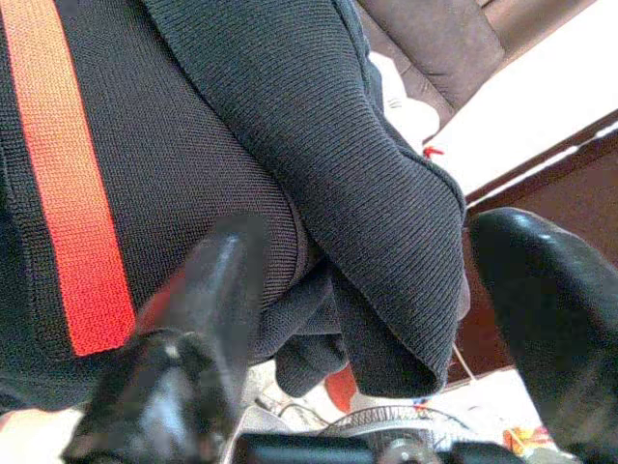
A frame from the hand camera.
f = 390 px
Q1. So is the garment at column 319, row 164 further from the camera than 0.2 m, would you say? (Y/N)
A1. N.

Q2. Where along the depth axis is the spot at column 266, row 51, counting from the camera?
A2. It's roughly 11.1 cm from the lens.

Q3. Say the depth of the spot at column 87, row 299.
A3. 9.0 cm from the camera.

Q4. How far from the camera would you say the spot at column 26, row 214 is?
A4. Around 9.0 cm.

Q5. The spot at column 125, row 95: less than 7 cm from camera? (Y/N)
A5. N.

